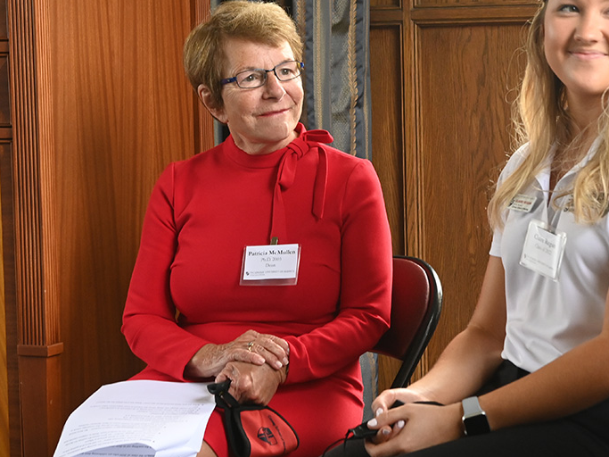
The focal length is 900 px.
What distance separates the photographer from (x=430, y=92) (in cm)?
308

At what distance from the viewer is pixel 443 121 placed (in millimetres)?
3079

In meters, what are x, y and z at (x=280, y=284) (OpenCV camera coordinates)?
(-0.05, 0.12, 1.98)

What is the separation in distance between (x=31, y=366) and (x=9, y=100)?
0.64 m

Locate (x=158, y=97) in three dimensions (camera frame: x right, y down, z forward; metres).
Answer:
(-0.39, -0.35, 2.44)

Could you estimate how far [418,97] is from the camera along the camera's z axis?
10.1 ft

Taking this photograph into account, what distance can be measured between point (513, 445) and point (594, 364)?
0.18 metres

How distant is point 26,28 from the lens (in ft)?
7.09

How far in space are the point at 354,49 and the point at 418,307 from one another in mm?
1257

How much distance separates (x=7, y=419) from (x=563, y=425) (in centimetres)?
141

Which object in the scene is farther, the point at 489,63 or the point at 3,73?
the point at 489,63

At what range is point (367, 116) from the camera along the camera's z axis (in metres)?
2.98

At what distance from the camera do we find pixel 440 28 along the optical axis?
304cm

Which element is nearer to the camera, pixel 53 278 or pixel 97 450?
pixel 97 450

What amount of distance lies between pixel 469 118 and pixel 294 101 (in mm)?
1115

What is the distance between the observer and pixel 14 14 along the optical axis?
7.11 feet

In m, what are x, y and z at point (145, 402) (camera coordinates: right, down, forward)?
(-0.31, 0.35, 1.83)

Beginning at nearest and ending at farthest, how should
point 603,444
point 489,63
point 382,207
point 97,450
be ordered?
point 603,444
point 97,450
point 382,207
point 489,63

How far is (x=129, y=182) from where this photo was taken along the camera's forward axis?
2408 millimetres

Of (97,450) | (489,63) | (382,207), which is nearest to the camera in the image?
(97,450)

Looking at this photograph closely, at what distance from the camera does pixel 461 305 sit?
3.09 metres

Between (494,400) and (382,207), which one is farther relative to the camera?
(382,207)

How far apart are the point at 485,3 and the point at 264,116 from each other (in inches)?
48.6
